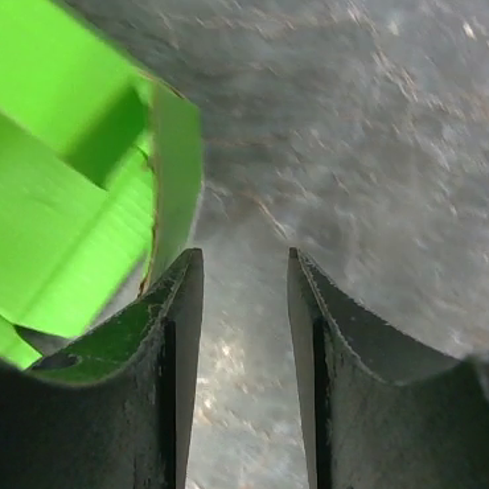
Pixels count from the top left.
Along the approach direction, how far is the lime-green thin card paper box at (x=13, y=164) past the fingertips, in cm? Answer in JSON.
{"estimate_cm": 4.7}

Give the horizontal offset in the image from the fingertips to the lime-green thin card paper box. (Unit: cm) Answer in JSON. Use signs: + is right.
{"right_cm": -8.2}

